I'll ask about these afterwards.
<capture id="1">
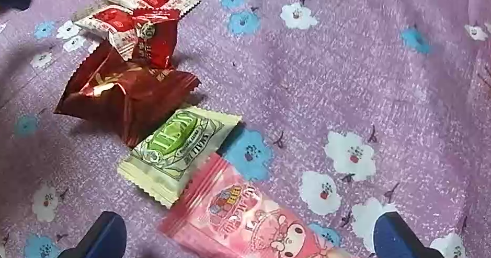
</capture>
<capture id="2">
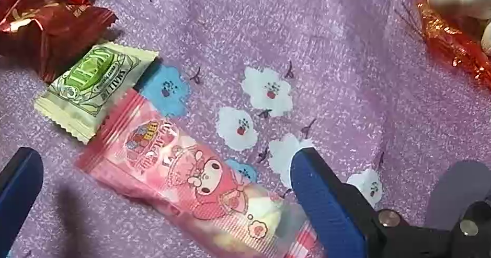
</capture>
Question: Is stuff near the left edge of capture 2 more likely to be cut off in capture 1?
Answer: no

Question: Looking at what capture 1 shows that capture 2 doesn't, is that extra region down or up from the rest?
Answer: up

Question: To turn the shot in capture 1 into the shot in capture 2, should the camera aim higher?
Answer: no

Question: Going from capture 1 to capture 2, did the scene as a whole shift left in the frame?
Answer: yes

